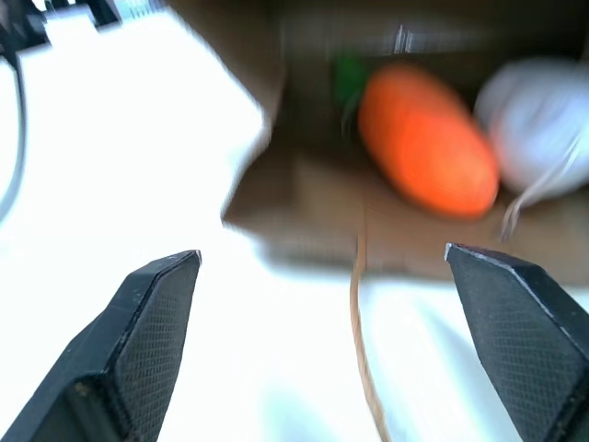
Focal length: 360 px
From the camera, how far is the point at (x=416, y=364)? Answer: 0.151m
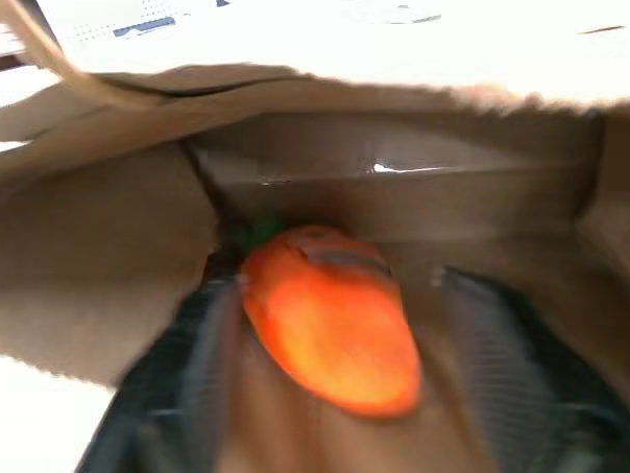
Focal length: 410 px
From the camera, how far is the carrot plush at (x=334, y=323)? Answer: 0.128m
